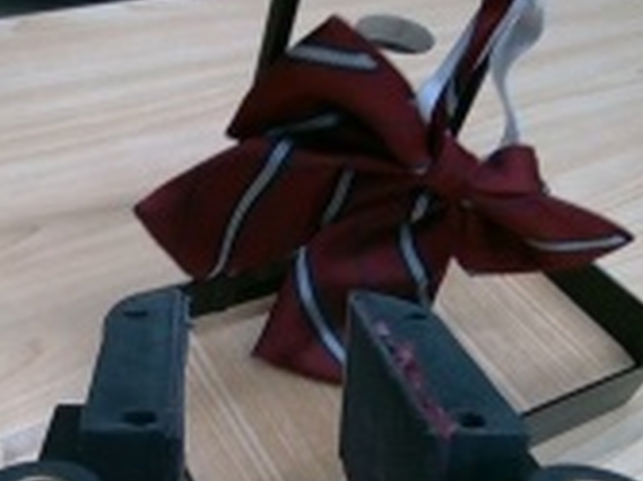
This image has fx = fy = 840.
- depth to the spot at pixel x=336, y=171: 25.6 centimetres
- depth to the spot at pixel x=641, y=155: 49.0 centimetres
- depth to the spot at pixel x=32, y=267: 32.2 centimetres
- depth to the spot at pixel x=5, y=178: 36.0 centimetres
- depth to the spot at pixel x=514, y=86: 51.7 centimetres
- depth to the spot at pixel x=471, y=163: 26.2 centimetres
